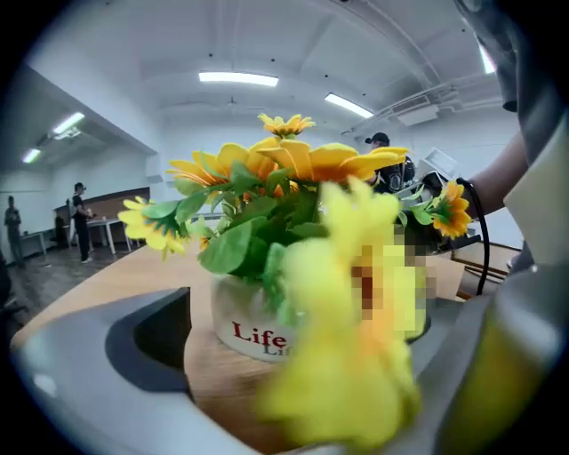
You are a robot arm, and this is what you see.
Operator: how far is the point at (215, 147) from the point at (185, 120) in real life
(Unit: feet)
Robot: 3.5 feet.
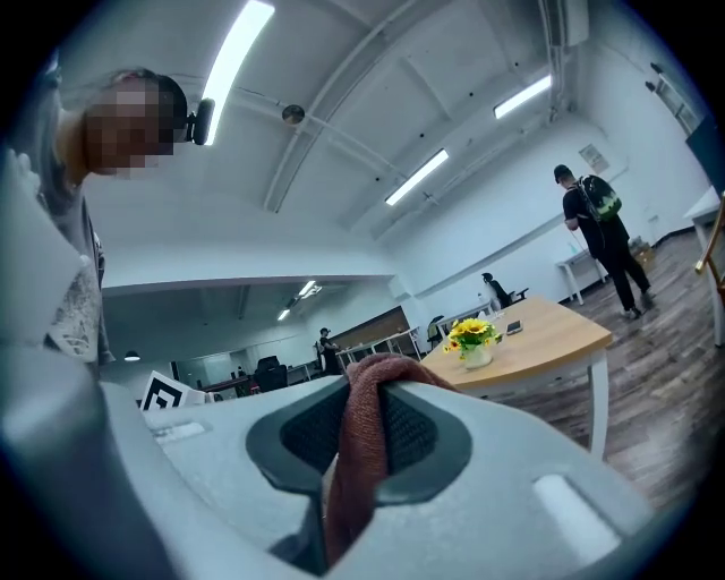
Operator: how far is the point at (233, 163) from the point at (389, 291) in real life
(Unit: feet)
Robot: 13.5 feet.
